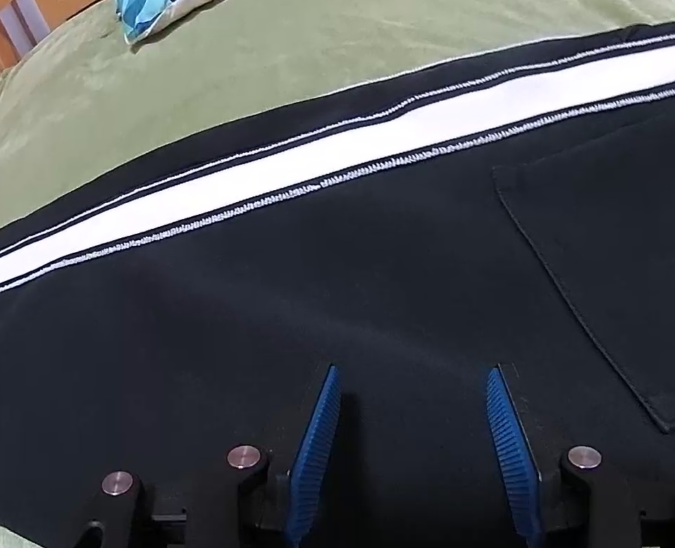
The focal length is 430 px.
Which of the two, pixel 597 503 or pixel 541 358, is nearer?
pixel 597 503

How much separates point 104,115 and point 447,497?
1.571ft

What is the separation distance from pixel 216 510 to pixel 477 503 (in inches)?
3.44

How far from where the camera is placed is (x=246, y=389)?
167 millimetres

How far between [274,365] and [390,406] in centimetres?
5.1

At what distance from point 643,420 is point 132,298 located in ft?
0.778

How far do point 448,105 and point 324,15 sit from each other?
257 mm

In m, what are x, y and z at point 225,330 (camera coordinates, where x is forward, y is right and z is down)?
(0.185, -0.049, 0.025)

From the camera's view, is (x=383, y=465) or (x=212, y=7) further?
(x=212, y=7)

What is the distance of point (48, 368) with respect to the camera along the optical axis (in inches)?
8.29

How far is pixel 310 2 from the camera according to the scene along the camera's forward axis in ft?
1.421

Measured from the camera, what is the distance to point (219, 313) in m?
0.192

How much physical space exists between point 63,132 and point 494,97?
480mm

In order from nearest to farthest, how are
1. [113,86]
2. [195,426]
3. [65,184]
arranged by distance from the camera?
[195,426], [65,184], [113,86]

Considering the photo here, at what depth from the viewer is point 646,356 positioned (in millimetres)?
122

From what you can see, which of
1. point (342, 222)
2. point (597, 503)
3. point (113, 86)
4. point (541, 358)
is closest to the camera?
point (597, 503)

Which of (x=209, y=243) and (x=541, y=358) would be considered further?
(x=209, y=243)

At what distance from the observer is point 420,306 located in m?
0.166

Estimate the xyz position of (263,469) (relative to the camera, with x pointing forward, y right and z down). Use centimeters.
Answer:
(7.8, -1.6, 3.8)

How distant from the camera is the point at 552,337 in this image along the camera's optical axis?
0.460 feet

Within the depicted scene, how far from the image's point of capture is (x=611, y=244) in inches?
6.02

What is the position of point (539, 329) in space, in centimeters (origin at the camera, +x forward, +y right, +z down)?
(14.4, 7.2, 2.1)

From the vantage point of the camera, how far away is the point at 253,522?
0.068 metres
